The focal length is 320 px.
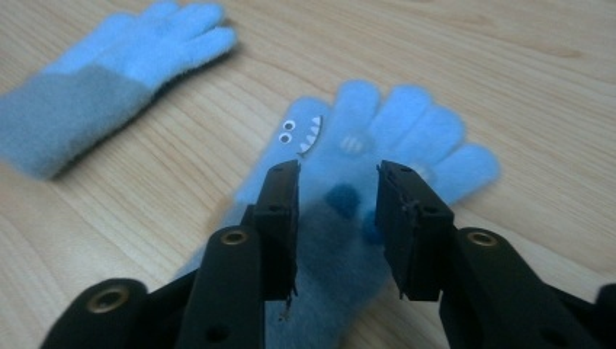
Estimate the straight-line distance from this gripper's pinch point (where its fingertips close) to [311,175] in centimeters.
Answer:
1.4

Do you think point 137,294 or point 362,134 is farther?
point 362,134

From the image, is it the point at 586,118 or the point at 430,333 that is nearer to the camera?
the point at 430,333

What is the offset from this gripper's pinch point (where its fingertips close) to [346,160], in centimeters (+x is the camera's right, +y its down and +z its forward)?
(0.6, -1.4, 1.1)

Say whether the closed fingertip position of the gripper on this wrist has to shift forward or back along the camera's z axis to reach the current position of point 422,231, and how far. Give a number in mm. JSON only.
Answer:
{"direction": "back", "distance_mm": 41}

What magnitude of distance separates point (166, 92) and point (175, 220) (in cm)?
7.4

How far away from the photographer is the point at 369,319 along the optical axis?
0.103 m

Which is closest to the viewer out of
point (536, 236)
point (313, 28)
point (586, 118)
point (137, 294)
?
point (137, 294)

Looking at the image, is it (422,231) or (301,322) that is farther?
(301,322)

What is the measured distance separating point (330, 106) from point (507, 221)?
0.087 m

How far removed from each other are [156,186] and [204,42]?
7.8cm

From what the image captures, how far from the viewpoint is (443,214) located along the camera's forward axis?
0.071 meters

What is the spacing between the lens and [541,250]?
0.379 feet

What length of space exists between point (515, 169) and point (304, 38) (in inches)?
4.93

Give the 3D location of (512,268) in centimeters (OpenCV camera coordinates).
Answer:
(3.9, 1.8, 5.9)

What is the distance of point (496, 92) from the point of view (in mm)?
151

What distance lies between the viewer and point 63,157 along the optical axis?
13.6 cm

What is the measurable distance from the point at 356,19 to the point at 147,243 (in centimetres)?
16.1

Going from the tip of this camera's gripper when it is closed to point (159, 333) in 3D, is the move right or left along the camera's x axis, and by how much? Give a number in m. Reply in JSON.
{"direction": "left", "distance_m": 0.037}

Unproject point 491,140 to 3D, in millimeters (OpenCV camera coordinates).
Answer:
(82, -15, 139)

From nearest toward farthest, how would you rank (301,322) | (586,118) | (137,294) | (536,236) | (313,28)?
(137,294) < (301,322) < (536,236) < (586,118) < (313,28)

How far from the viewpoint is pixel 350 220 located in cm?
10.8

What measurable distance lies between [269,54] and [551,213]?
151 millimetres

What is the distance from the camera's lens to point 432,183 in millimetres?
113

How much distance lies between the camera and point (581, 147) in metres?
0.135

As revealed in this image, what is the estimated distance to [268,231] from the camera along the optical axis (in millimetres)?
73

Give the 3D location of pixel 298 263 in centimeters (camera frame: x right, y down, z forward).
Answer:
(-0.3, 2.8, 10.0)
